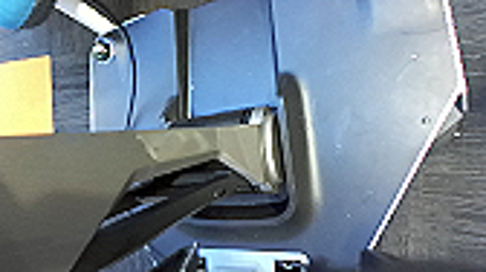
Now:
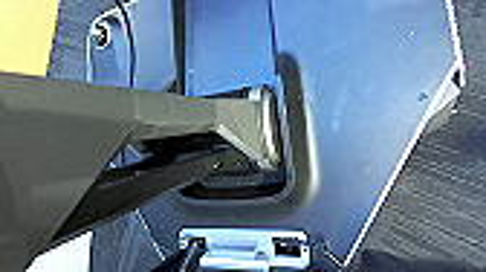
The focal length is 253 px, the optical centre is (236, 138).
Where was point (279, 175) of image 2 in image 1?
[281, 195]
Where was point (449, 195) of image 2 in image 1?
[453, 213]
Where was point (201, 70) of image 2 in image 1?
[202, 88]
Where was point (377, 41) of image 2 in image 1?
[379, 64]
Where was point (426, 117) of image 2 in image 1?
[429, 140]
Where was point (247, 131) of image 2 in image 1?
[249, 156]
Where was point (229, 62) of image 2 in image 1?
[231, 80]
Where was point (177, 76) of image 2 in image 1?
[180, 94]
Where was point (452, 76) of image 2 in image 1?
[455, 101]
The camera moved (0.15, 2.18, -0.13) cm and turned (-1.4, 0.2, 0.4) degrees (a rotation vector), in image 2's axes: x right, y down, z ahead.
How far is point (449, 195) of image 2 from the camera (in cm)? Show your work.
Same point in image 1: (453, 213)
Lens distortion: small
With the camera's turn undone = (453, 213) rotated by (1.4, -0.2, -0.4) degrees = (450, 205)
Parallax in y = 205 - 195 = 10 px
Pixels from centre = 205 - 138 = 67 px
Depth = (focal length * move down - pixels from centre * move ahead) / parallax = (253 * 2.18 - 67 * (-0.13)) / 10 = (551.54 - (-8.71)) / 10 = 560.25 / 10 = 56.0 cm
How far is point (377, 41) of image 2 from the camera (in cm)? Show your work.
Same point in image 1: (379, 64)
Lens distortion: small
With the camera's turn undone = (379, 64) rotated by (1.4, -0.2, -0.4) degrees = (378, 56)
Parallax in y = 56 - 41 = 15 px
Pixels from centre = 56 - 138 = -82 px
Depth = (focal length * move down - pixels from centre * move ahead) / parallax = (253 * 2.18 - (-82) * (-0.13)) / 15 = (551.54 - 10.66) / 15 = 540.88 / 15 = 36.1 cm
